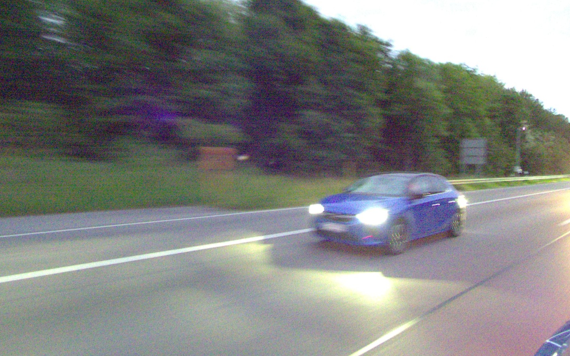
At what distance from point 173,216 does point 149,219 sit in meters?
0.90

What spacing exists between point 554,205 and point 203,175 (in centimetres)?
1499

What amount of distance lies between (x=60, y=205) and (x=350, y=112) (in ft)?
82.1

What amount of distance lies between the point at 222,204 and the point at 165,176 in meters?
4.22

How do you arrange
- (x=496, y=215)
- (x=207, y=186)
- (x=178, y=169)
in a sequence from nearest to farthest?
1. (x=496, y=215)
2. (x=207, y=186)
3. (x=178, y=169)

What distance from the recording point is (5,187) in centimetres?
1122

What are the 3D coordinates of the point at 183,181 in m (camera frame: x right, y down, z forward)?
(-4.40, 0.16, 15.09)

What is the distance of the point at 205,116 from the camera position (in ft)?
74.9

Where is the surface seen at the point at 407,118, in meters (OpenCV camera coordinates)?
(12.98, -6.17, 37.65)

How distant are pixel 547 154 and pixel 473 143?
51222mm

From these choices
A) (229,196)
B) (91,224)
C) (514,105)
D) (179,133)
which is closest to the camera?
(91,224)

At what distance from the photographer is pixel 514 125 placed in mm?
68309

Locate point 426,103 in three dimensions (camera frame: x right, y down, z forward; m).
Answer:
(14.42, -7.36, 36.00)

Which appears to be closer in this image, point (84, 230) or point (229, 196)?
point (84, 230)

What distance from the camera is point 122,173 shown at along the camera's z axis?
13.3m

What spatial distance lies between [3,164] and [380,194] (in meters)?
13.9

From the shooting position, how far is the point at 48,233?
25.5 ft

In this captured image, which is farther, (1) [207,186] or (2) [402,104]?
(2) [402,104]

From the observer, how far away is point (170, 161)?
18595 mm

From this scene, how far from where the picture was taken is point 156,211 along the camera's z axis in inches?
452

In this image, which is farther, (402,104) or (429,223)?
(402,104)

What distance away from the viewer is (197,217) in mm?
10405

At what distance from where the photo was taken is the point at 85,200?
1153 cm
